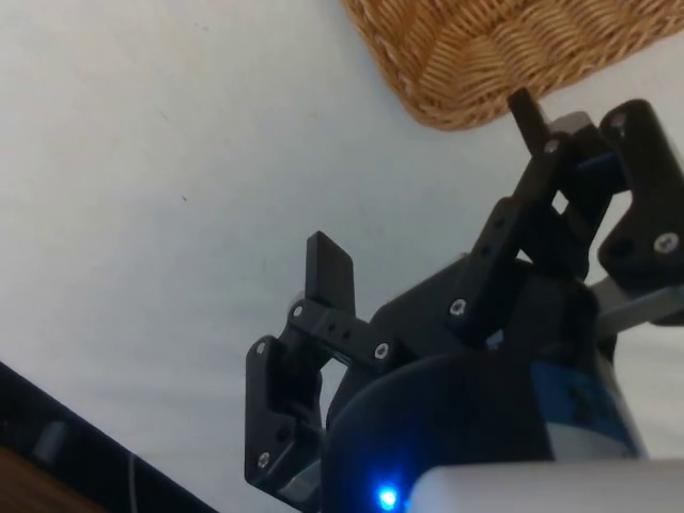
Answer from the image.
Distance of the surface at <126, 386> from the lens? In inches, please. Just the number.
25.9
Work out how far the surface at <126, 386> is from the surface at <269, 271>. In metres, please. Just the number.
0.226
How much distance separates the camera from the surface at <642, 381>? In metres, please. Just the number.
0.609
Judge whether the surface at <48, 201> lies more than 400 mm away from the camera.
yep
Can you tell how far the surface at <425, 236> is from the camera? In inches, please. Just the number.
20.1
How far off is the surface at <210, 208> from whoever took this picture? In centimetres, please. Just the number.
50.3
